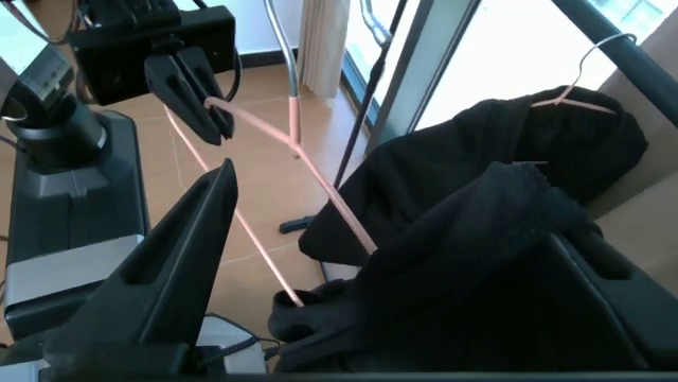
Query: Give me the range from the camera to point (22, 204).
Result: 0.423 m
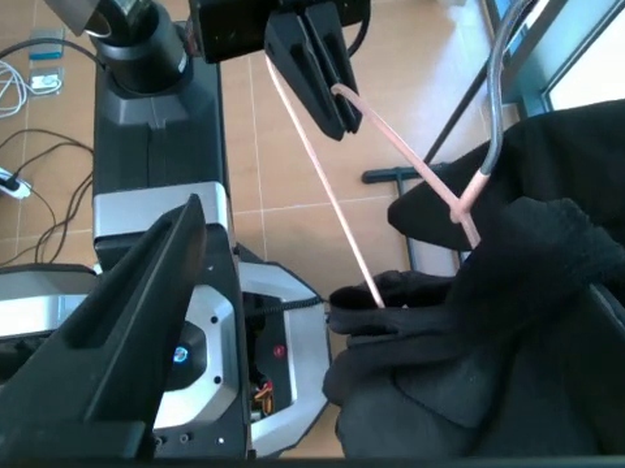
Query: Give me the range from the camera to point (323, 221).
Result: 1.345 m
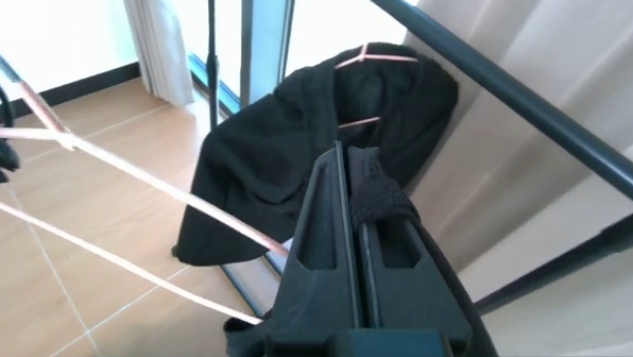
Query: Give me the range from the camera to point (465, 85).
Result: 0.574 m
